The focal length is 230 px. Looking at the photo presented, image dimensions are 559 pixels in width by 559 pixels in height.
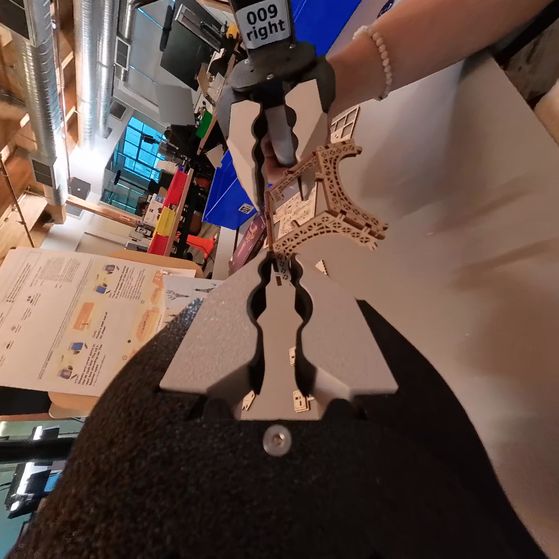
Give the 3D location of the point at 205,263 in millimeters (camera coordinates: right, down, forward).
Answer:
(-1170, -254, 3688)

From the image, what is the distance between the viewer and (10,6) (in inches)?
95.02

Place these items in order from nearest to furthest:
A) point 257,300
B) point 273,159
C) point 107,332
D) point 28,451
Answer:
point 257,300
point 273,159
point 107,332
point 28,451

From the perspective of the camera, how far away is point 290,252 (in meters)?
0.131

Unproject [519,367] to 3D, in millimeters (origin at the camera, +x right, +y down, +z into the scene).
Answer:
(161, 59, 158)

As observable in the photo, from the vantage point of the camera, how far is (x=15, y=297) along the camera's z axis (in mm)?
510

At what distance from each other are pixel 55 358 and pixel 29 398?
43.18 inches

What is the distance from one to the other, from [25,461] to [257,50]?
96.9 cm

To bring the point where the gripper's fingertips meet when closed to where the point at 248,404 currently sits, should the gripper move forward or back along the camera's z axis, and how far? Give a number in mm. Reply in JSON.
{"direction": "forward", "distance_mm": 247}

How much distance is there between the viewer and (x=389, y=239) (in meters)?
0.270

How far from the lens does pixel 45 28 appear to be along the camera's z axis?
2.695 metres

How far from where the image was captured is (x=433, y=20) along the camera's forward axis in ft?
0.680

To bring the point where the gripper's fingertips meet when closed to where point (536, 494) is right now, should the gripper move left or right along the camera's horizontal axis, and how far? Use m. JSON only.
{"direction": "right", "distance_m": 0.150}

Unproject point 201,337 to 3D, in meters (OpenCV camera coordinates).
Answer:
(-0.026, 0.020, 0.079)

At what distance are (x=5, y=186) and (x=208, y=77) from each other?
4147 millimetres

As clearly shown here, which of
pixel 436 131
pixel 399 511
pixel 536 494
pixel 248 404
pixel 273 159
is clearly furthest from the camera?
pixel 248 404

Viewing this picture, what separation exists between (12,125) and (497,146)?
239.40 inches

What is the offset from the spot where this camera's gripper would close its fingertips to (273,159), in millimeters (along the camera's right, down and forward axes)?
(-6, -106, 83)

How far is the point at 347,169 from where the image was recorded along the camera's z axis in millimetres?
370

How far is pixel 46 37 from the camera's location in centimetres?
276.8

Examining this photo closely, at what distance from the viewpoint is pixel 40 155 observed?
398.9cm

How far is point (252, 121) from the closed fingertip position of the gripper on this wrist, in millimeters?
108

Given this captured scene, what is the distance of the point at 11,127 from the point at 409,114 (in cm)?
595.4

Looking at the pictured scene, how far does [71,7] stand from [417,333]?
7.663m

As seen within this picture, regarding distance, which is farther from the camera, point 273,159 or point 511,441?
point 273,159

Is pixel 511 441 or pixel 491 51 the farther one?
pixel 491 51

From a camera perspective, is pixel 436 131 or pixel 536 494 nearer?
pixel 536 494
